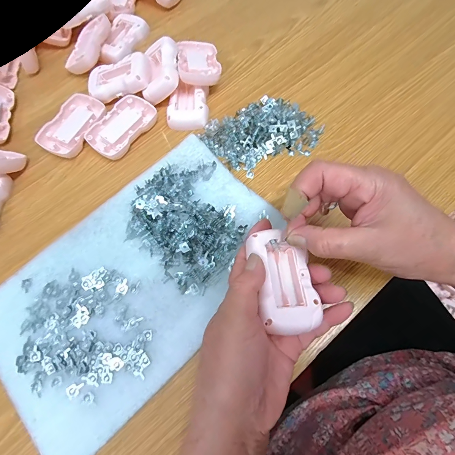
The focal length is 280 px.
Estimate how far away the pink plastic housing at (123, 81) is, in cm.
37.2
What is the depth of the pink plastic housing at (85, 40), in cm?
40.4
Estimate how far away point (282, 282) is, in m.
0.22
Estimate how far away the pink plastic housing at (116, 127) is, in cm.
36.0
